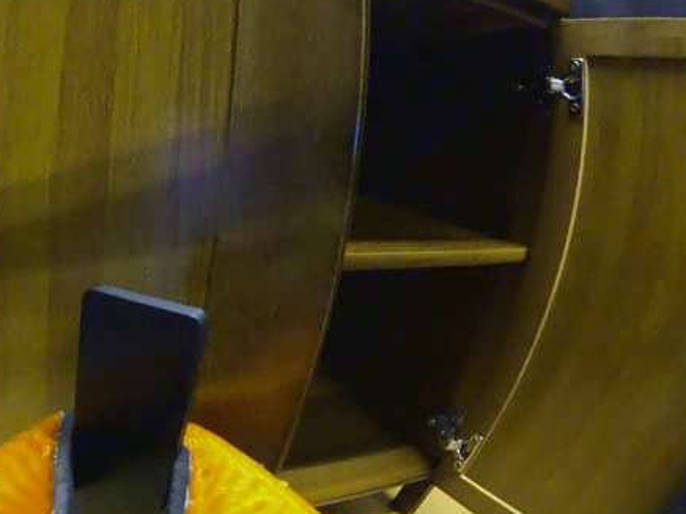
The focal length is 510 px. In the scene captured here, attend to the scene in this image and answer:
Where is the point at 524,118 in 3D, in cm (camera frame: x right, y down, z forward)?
(16.7, -12.2, 40.5)

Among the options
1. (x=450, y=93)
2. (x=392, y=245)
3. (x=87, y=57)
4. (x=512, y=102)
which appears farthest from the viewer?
(x=450, y=93)

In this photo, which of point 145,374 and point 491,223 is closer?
point 145,374

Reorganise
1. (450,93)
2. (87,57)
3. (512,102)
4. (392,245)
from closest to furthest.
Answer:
(87,57)
(392,245)
(512,102)
(450,93)

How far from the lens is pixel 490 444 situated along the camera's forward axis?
1.465 feet

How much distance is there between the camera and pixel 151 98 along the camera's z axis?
0.127 m

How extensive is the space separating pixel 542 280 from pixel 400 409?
0.261 metres

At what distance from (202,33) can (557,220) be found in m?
0.344

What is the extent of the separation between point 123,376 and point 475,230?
0.390 metres

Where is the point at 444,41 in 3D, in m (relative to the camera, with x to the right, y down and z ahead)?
(0.115, -0.221, 0.443)

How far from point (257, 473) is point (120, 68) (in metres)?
0.128

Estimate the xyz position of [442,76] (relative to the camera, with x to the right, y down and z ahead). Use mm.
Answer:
(115, -196, 480)

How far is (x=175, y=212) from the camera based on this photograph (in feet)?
0.441

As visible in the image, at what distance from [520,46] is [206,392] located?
398 mm

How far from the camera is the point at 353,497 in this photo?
45.5 cm

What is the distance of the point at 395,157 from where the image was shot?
561mm

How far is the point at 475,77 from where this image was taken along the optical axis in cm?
44.3

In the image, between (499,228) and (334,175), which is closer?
(334,175)

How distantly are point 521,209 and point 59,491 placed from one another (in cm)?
40.9

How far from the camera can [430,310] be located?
1.762 ft

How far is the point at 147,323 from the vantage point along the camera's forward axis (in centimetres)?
9.9

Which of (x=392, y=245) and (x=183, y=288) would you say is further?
(x=392, y=245)

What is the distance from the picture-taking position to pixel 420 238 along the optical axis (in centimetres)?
39.3
